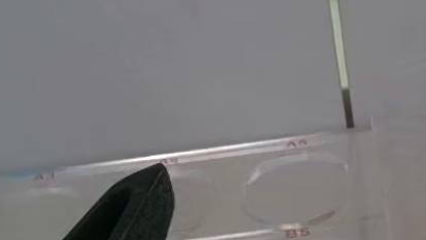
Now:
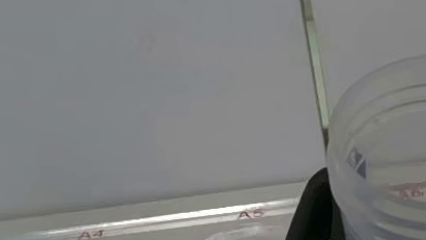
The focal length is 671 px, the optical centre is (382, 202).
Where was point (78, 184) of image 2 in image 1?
[155, 120]
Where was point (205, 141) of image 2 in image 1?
[261, 83]
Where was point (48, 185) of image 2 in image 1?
[131, 120]
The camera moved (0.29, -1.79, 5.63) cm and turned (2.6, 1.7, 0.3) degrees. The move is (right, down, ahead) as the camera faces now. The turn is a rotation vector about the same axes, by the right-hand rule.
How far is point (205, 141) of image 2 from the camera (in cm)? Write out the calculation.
In image 1: (261, 83)
Lens distortion: small
With the camera's turn undone = (261, 83) rotated by (-2.6, -1.7, -0.3) degrees = (241, 114)
Disparity in x = 241 - 205 = 36 px
Pixels from centre = 241 - 382 = -141 px
Depth = (focal length · move right - pixels from centre · move ahead) / disparity = (671 · 0.29 - (-141) · 5.63) / 36 = (194.59 - (-793.83)) / 36 = 988.42 / 36 = 27.5 cm
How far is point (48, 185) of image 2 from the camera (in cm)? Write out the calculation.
In image 1: (131, 120)
Lens distortion: small
With the camera's turn undone = (131, 120) rotated by (-2.6, -1.7, -0.3) degrees = (109, 151)
Disparity in x = 109 - 48 = 61 px
Pixels from centre = 109 - 382 = -273 px
Depth = (focal length · move right - pixels from centre · move ahead) / disparity = (671 · 0.29 - (-273) · 5.63) / 61 = (194.59 - (-1536.99)) / 61 = 1731.58 / 61 = 28.4 cm
